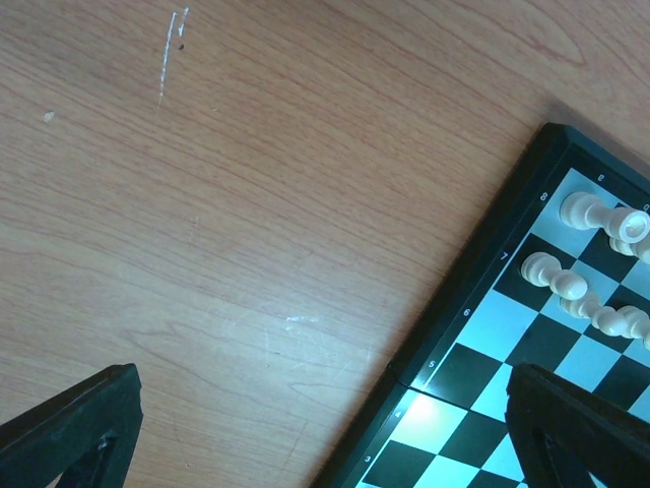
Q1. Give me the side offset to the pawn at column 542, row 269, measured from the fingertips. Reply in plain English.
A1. It comes to 9.8 centimeters to the right.

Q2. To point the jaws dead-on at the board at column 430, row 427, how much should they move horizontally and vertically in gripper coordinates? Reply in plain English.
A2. The gripper should go 5.7 centimeters to the right and 10.5 centimeters down.

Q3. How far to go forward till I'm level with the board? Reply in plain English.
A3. It's 7.9 centimeters.

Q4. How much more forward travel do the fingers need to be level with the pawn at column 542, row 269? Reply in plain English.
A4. About 8.5 centimeters, forward only.

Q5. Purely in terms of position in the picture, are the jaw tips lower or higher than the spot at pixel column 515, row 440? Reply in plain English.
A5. The jaw tips are higher in the picture.

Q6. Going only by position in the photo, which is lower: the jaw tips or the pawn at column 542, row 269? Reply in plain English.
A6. In the photo, the jaw tips appear lower than the pawn at column 542, row 269.

